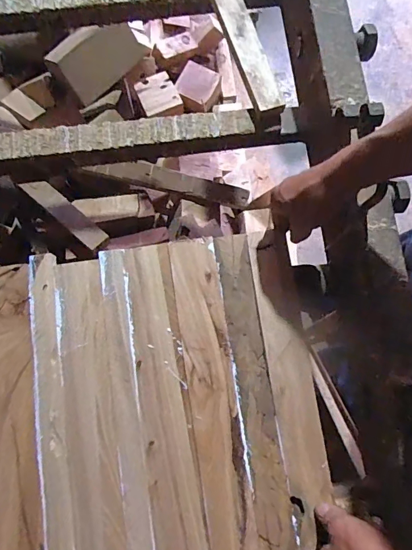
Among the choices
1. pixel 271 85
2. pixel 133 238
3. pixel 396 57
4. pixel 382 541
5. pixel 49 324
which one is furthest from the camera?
pixel 396 57

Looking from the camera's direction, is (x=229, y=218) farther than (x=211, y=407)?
Yes

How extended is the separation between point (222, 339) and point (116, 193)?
27.55 inches

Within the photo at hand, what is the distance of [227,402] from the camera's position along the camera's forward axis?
519 mm

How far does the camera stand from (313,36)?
57.1 cm

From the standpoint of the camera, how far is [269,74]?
0.608 m

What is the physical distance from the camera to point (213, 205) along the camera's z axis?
1162mm

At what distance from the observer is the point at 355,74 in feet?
1.820

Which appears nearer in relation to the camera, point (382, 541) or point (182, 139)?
point (382, 541)

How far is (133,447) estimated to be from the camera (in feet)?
1.675

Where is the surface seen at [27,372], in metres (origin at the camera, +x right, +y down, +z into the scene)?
(-0.228, 0.124, 0.526)

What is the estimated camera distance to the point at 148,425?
51.6 cm

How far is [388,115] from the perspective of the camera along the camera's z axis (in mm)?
1499

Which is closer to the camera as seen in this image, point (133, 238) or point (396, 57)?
point (133, 238)

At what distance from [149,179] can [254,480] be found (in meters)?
0.784

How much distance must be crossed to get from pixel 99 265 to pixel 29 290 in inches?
3.79

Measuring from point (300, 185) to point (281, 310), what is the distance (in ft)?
0.544

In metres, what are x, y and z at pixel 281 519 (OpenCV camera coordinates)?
(0.090, 0.291, 0.492)

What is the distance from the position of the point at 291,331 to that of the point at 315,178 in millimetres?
196

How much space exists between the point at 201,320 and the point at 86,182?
2.216 ft

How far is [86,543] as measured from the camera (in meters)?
0.487

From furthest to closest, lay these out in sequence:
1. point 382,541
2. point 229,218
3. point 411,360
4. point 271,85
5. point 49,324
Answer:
point 229,218 → point 271,85 → point 49,324 → point 411,360 → point 382,541

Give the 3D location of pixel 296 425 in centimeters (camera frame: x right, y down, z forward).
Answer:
(11.2, 18.6, 51.2)
